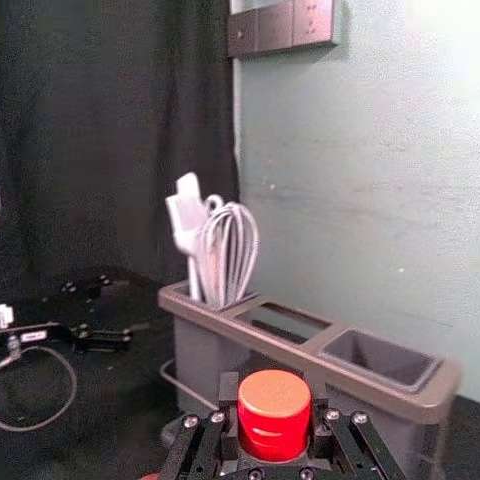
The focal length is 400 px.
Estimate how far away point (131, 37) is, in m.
0.787
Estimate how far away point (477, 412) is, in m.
0.432
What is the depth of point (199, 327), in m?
0.330
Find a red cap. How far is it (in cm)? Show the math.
Location: (274, 405)
Edges: (238, 416), (311, 416)
Size in pixels = 311 - 238 = 73 px
Actual size ~ 2.5 cm
Distance = focal length * actual size / size in pixels = 400 * 2.5 / 73 = 13.7 cm
